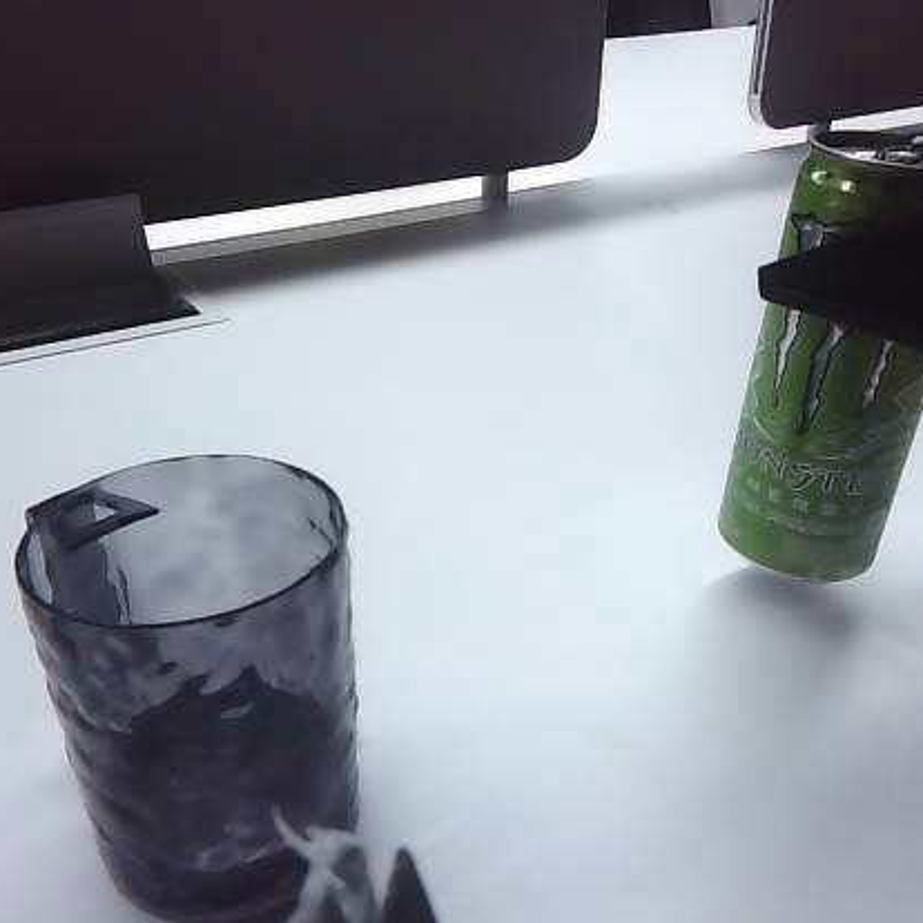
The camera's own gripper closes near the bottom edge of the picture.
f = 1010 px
Is my end effector aligned on the cup located at (195, 683) inside 40 millimeters?
No
Side of the can located at (826, 435) with respect to the end effector: left or right?
right
fingertips to the can located at (826, 435), forward component along the gripper's axis only, in millimetres?
231
How far should the end effector advance along its axis to be level with the cup located at (195, 683), in millimetres?
107
